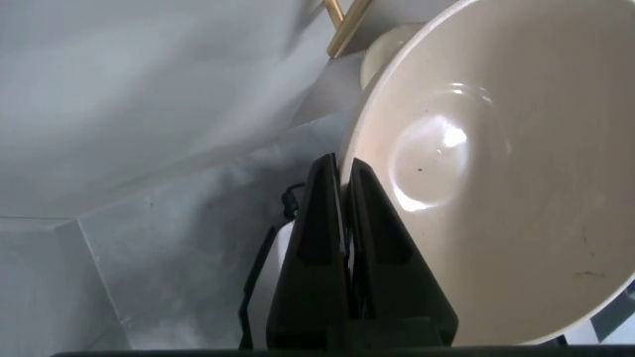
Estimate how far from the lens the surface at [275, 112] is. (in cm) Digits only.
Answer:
48
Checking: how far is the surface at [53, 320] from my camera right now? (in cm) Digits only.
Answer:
47
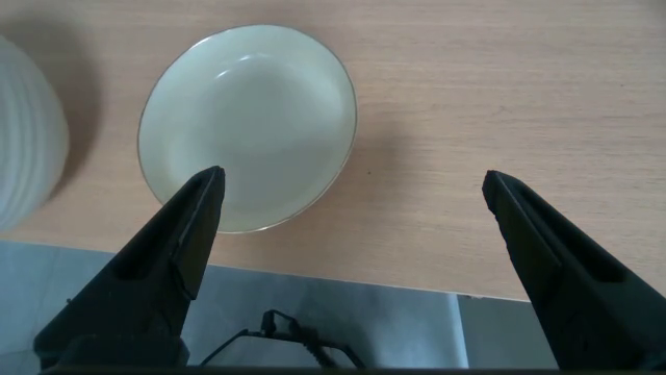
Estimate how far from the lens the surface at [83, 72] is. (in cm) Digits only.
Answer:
30
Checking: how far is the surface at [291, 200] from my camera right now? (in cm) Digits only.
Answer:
22
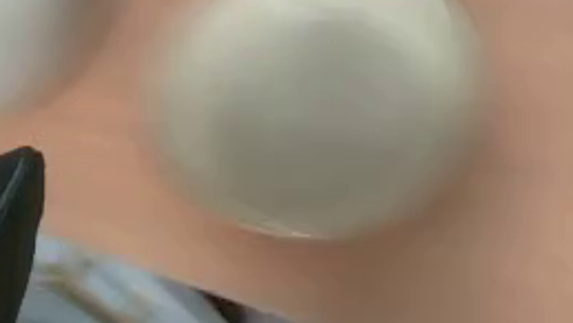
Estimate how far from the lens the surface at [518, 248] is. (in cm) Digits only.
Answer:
28
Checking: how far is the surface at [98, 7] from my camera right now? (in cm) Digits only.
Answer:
41
